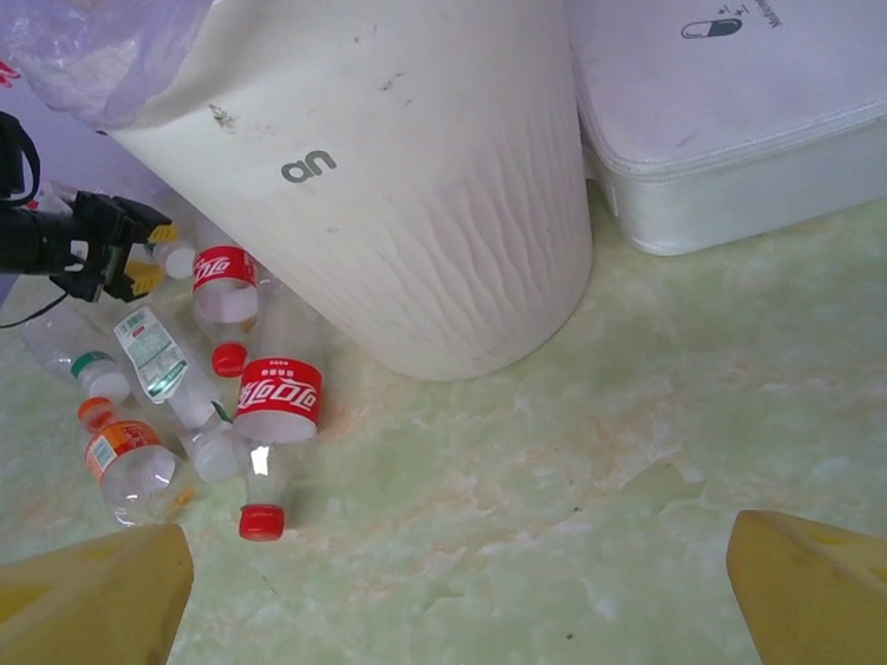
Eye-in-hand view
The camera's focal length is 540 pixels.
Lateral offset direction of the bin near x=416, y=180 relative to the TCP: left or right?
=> left
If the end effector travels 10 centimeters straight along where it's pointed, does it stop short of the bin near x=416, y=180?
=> Yes
